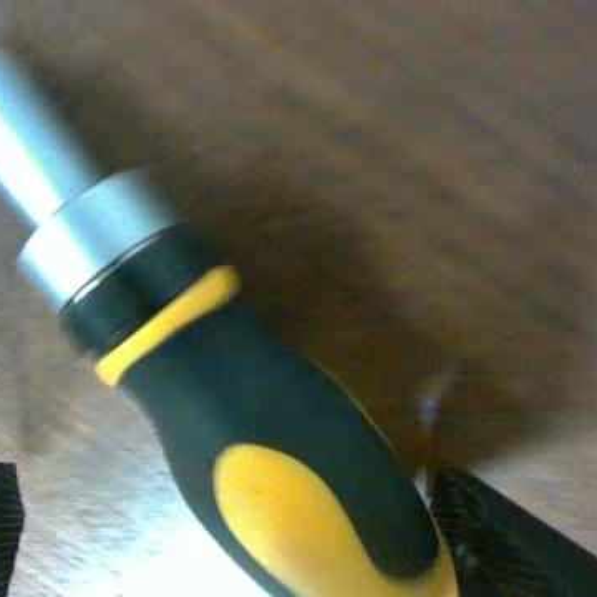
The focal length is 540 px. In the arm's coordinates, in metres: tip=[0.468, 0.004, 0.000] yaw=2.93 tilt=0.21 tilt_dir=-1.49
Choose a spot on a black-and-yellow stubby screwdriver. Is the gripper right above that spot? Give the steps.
Black-and-yellow stubby screwdriver: at (300, 495)
Going straight down, the gripper lands at: (222, 494)
Error right in the picture ≈ 0.012 m
Error up in the picture ≈ 0.013 m
Picture right, in the arm's axes = (cos(yaw), sin(yaw)) = (cos(2.93), sin(2.93)) = (-0.978, 0.210)
Picture up, in the arm's axes = (-sin(yaw), cos(yaw)) = (-0.210, -0.978)
Move = error right × picture right + error up × picture up = 0.012 × (-0.978, 0.210) + 0.013 × (-0.210, -0.978) = (-0.014, -0.010) m
New position = tip + move = (0.468, 0.004) + (-0.014, -0.010) = (0.454, -0.006) m
Distance to move = √((-0.014)² + (-0.010)²) = 0.017 m
Lined up (within 0.02 m)? 0.017 < 0.02, so yes
